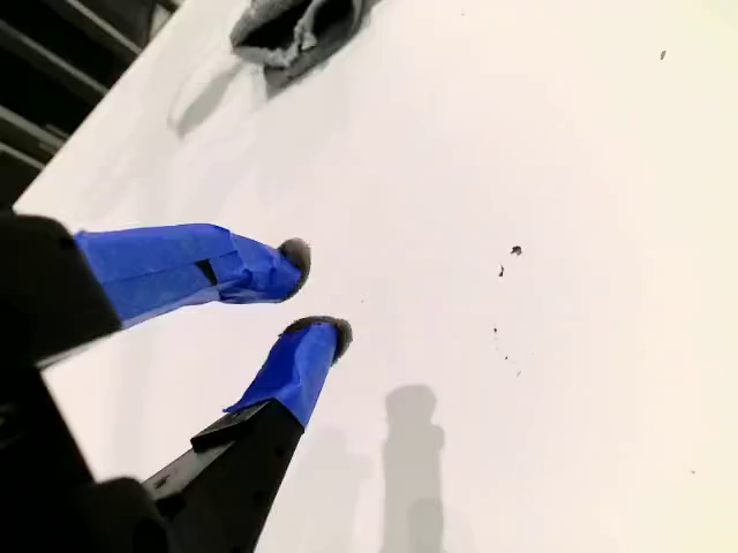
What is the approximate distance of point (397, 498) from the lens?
16.4 centimetres

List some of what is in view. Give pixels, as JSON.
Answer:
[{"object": "towel", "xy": [294, 30]}]

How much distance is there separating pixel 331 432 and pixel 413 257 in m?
0.073

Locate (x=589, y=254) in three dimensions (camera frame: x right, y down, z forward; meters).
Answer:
(0.065, -0.006, 0.156)

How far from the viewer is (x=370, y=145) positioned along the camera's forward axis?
253mm

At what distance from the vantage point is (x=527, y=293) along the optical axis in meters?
0.164

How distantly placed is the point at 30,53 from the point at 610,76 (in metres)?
1.950

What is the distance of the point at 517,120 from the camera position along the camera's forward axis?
196mm

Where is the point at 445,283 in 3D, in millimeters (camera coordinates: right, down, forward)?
(26, 3, 187)

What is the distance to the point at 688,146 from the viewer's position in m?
0.148

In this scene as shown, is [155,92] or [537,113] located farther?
[155,92]

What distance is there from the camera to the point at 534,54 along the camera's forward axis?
202 millimetres

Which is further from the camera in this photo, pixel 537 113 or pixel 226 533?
pixel 537 113

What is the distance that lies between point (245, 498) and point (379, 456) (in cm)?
9.5

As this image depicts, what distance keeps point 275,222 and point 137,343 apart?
0.126 meters

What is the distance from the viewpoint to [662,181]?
15.0 cm

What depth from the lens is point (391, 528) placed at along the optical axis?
0.161 metres

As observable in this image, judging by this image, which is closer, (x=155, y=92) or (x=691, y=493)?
(x=691, y=493)
